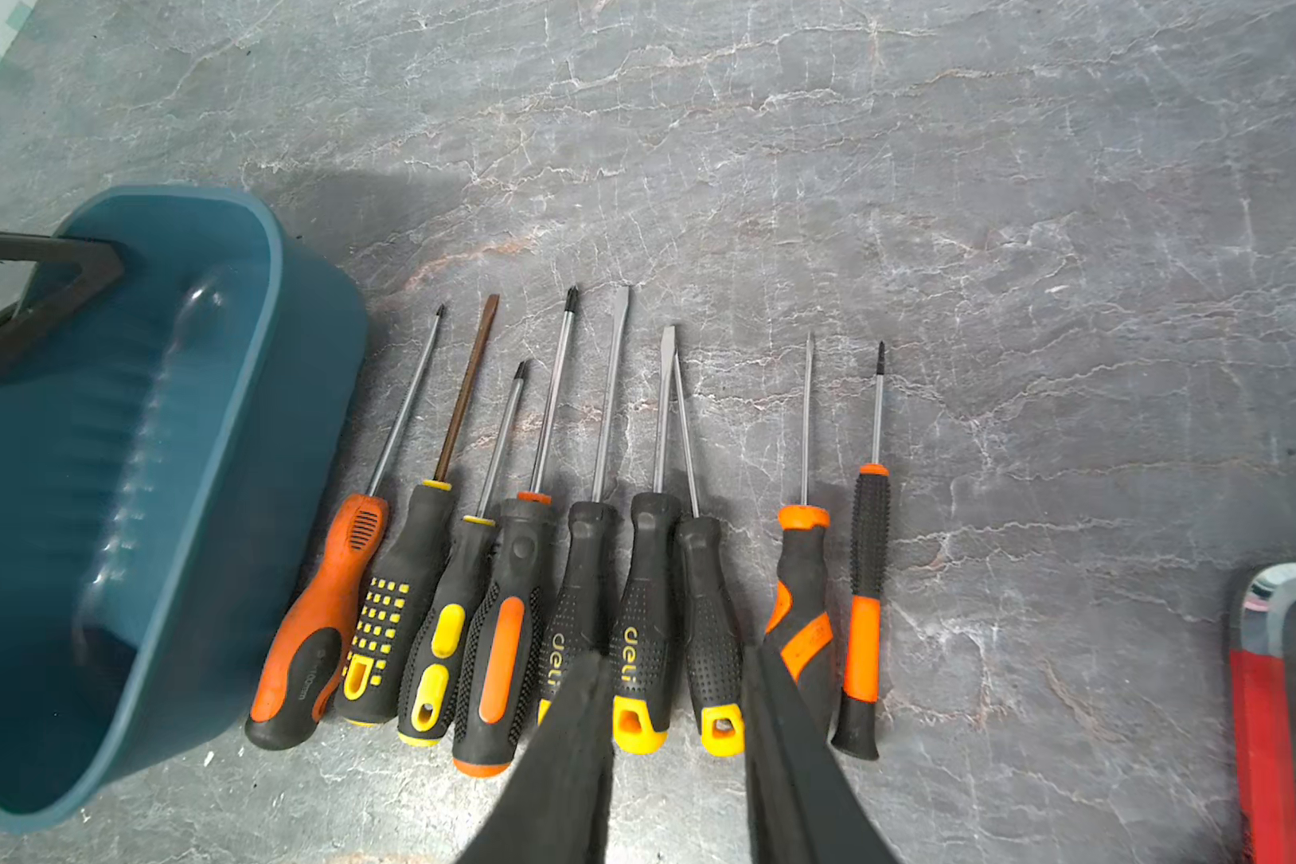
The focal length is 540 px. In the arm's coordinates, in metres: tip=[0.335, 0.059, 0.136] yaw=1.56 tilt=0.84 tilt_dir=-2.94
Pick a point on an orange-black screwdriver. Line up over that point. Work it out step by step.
Orange-black screwdriver: pixel (871, 498)
Going straight down, the gripper lands at: (745, 648)
Error right in the image ≈ 0.050 m
Error up in the image ≈ 0.050 m
Image right, in the arm's axes = (cos(yaw), sin(yaw)) = (cos(1.56), sin(1.56)) = (0.011, 1.000)
Image up, in the arm's axes = (-sin(yaw), cos(yaw)) = (-1.000, 0.011)
Move = error right * image right + error up * image up = 0.050 * (0.011, 1.000) + 0.050 * (-1.000, 0.011) = (-0.049, 0.051) m
Target = tip + move = (0.335, 0.059) + (-0.049, 0.051) = (0.286, 0.110) m
Length of the move = sqrt((-0.049)^2 + 0.051^2) = 0.071 m
Lined up already (within 0.02 m)? 0.071 >= 0.02, so no
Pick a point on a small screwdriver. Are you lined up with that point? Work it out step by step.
Small screwdriver: pixel (574, 635)
Going straight down, the gripper lands at: (745, 648)
Error right in the image ≈ -0.064 m
Error up in the image ≈ 0.003 m
Image right, in the arm's axes = (cos(yaw), sin(yaw)) = (cos(1.56), sin(1.56)) = (0.011, 1.000)
Image up, in the arm's axes = (-sin(yaw), cos(yaw)) = (-1.000, 0.011)
Move = error right * image right + error up * image up = -0.064 * (0.011, 1.000) + 0.003 * (-1.000, 0.011) = (-0.004, -0.064) m
Target = tip + move = (0.335, 0.059) + (-0.004, -0.064) = (0.331, -0.005) m
Length of the move = sqrt((-0.004)^2 + (-0.064)^2) = 0.064 m
Lined up (within 0.02 m)? 0.064 >= 0.02, so no
